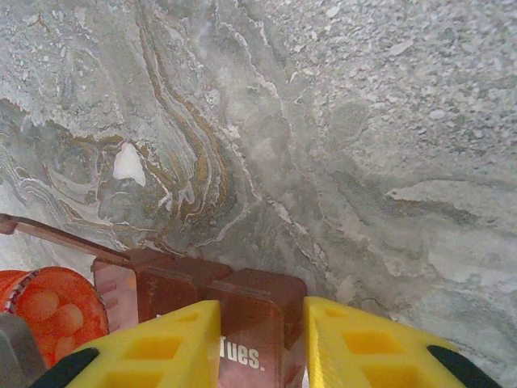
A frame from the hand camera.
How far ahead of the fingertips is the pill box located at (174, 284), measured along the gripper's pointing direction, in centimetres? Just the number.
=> 1.2
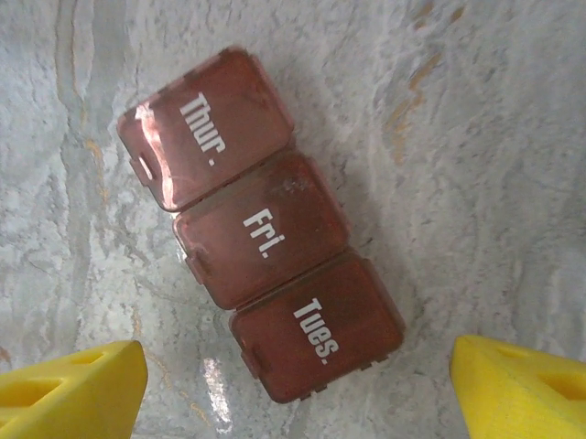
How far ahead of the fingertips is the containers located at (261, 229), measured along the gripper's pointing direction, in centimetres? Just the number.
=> 1.5
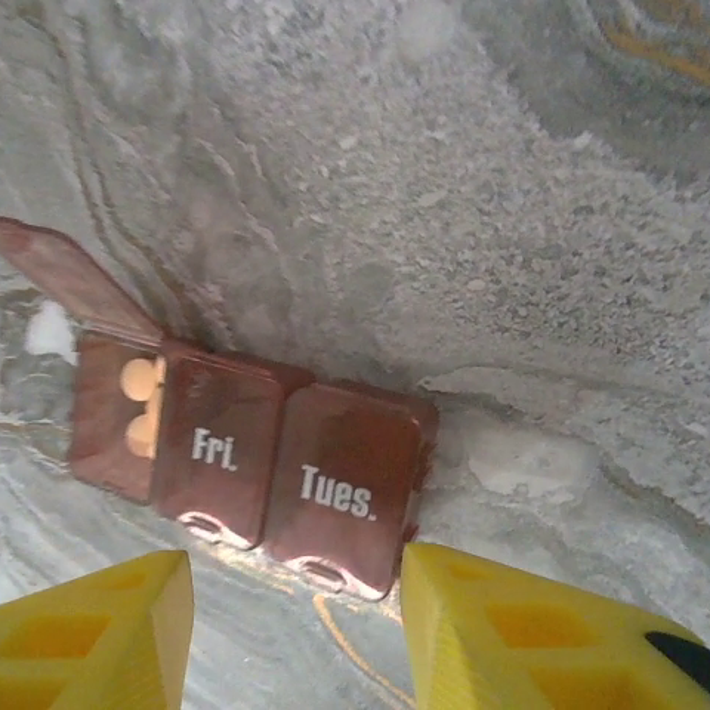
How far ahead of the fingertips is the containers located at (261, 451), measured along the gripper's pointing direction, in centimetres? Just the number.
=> 3.1
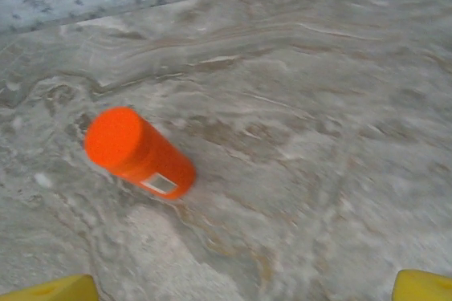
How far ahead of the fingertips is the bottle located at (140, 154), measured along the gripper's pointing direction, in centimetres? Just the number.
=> 15.5
